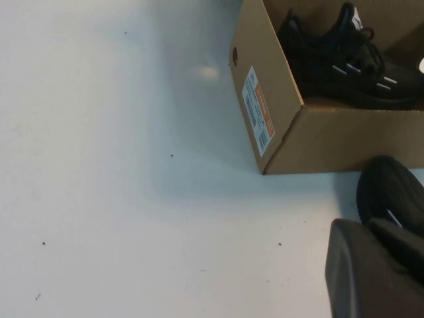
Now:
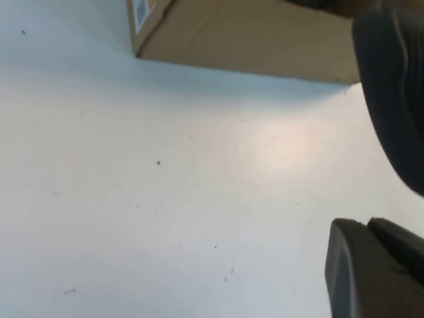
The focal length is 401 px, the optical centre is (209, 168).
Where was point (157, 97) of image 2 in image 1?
[283, 203]
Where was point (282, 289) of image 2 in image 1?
out of view
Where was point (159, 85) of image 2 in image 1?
[283, 193]
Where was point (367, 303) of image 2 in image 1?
on the gripper
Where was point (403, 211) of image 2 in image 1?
out of view
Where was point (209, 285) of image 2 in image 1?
out of view
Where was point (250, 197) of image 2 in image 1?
hidden
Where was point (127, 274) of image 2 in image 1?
out of view
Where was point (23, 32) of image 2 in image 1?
[183, 168]
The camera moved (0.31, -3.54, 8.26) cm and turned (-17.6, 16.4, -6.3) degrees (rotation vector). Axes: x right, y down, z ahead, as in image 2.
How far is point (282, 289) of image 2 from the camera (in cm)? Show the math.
Same point in image 1: out of view, so can't triangulate
Estimated depth ≈ 39.7 cm
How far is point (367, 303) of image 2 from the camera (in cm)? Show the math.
Same point in image 1: it moves with the camera, so can't triangulate
Estimated depth ≈ 6.8 cm
